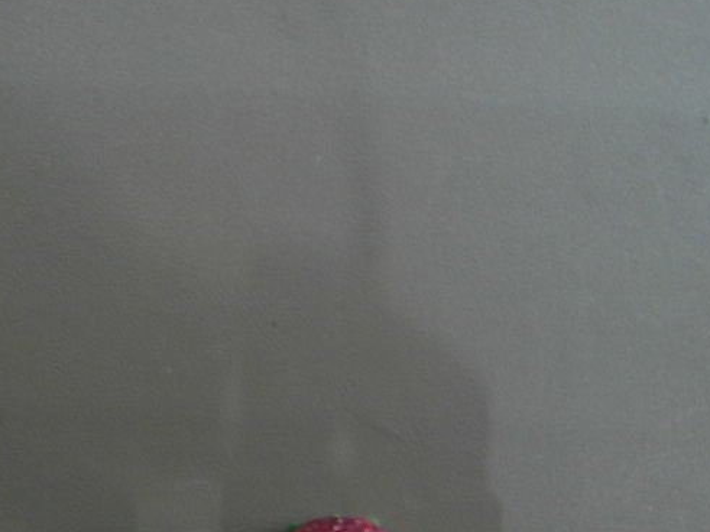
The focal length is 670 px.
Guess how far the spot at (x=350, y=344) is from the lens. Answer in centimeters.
15.8 cm
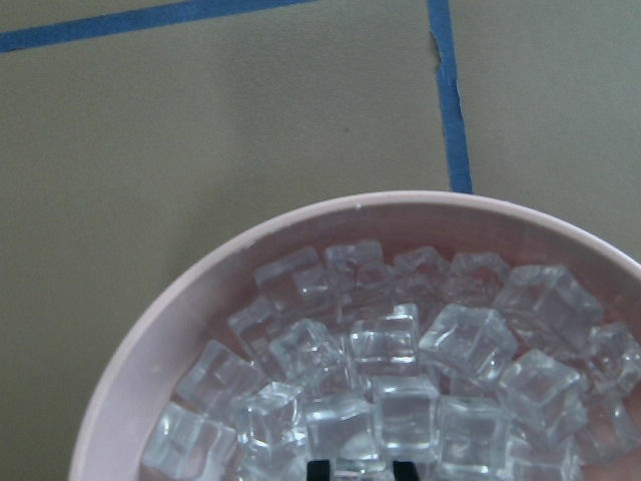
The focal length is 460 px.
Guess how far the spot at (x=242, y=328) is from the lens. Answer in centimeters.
18.0 cm
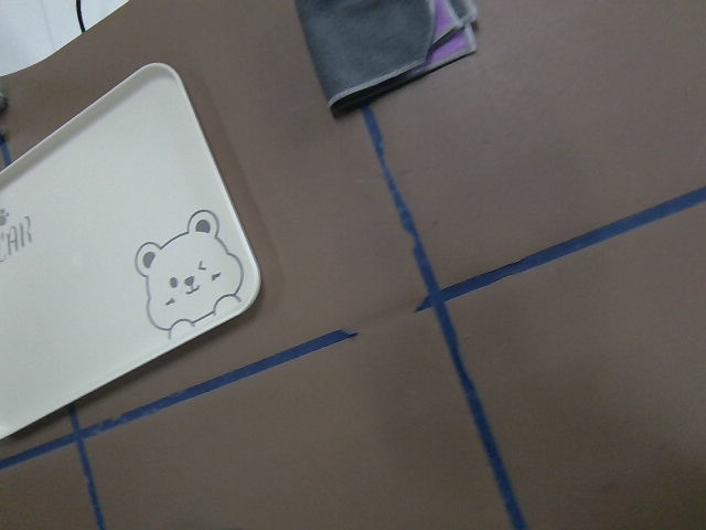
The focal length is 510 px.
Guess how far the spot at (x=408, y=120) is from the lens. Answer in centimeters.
42.9 cm
